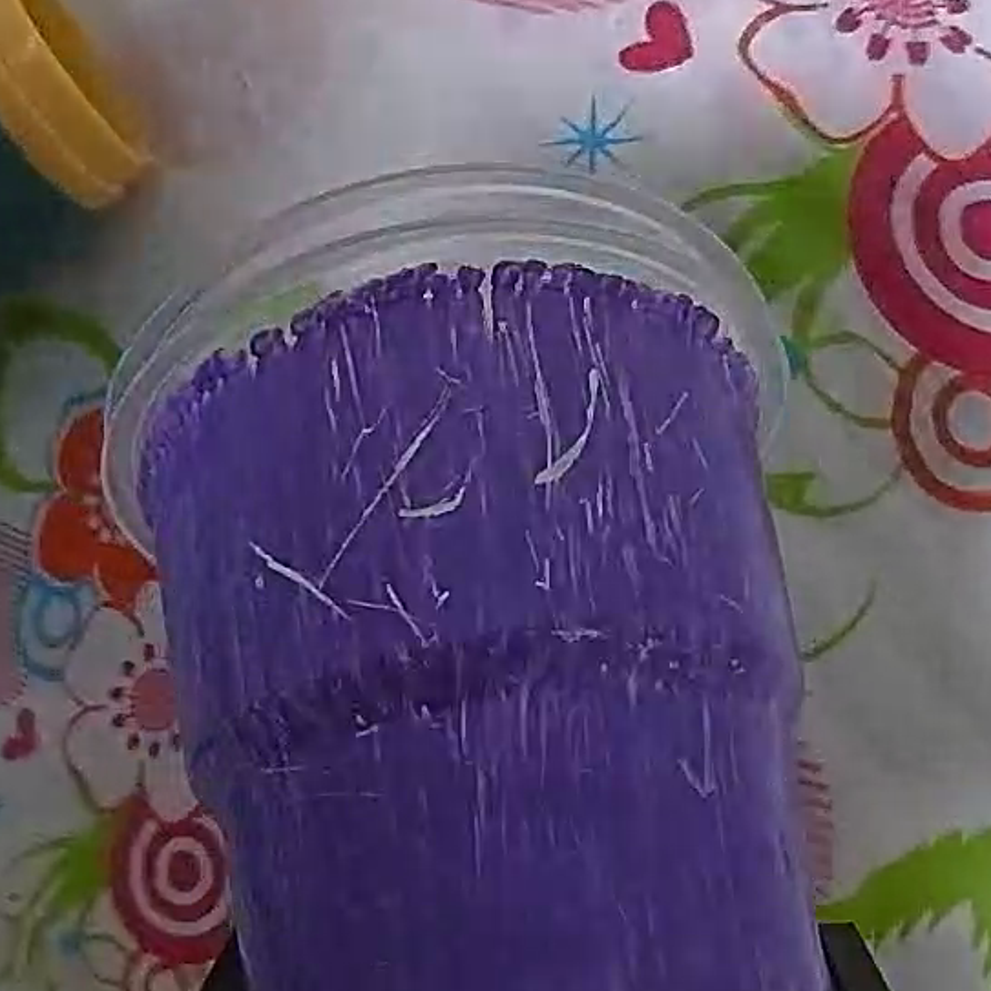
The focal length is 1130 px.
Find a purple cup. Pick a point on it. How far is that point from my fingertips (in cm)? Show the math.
Where the fingertips would meet: at (553, 974), depth ~ 12.9 cm
Purple cup: at (437, 475), depth ~ 8.8 cm
Ahead = object depth - fingertip depth = 8.8 - 12.9 = -4.1 cm
Right of the fingertips ~ -1.0 cm
Down from the fingertips ~ -5.1 cm
Straight-line distance = sqrt(ahead**2 + right**2 + down**2) = sqrt((-4.1)**2 + (-1.0)**2 + (-5.1)**2) = 6.6 cm
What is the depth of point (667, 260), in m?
0.099
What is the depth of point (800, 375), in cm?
18.6
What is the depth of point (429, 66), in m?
0.198
